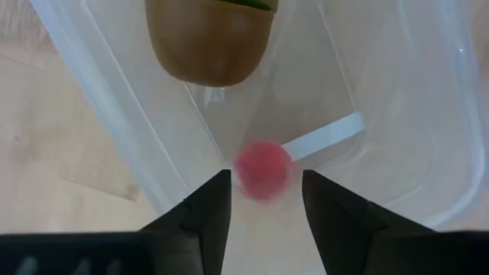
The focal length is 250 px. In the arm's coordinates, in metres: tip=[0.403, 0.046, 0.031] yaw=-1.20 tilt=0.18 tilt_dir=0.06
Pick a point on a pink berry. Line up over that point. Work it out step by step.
Pink berry: pixel (262, 169)
Spot straight below the gripper: (261, 163)
Gap right in the picture ≈ 0.001 m
Gap up in the picture ≈ -0.004 m
Picture right, in the arm's axes = (cos(yaw), sin(yaw)) = (cos(-1.20), sin(-1.20)) = (0.362, -0.932)
Picture up, in the arm's axes = (-sin(yaw), cos(yaw)) = (0.932, 0.362)
Move = gap right * picture right + gap up * picture up = 0.001 * (0.362, -0.932) + (-0.004) * (0.932, 0.362) = (-0.003, -0.002) m
Goal = tip + move = (0.403, 0.046) + (-0.003, -0.002) = (0.400, 0.044) m
Length of the move = sqrt((-0.003)^2 + (-0.002)^2) = 0.004 m
Lined up already (within 0.02 m)? 0.004 < 0.02, so yes
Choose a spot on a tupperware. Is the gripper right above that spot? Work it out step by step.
Tupperware: pixel (416, 130)
Spot straight below the gripper: (261, 163)
Gap right in the picture ≈ 0.092 m
Gap up in the picture ≈ 0.018 m
Picture right, in the arm's axes = (cos(yaw), sin(yaw)) = (cos(-1.20), sin(-1.20)) = (0.362, -0.932)
Picture up, in the arm's axes = (-sin(yaw), cos(yaw)) = (0.932, 0.362)
Move = gap right * picture right + gap up * picture up = 0.092 * (0.362, -0.932) + 0.018 * (0.932, 0.362) = (0.050, -0.079) m
Goal = tip + move = (0.403, 0.046) + (0.050, -0.079) = (0.453, -0.033) m
Length of the move = sqrt(0.050^2 + (-0.079)^2) = 0.093 m
Lined up (within 0.02 m)? 0.093 >= 0.02, so no
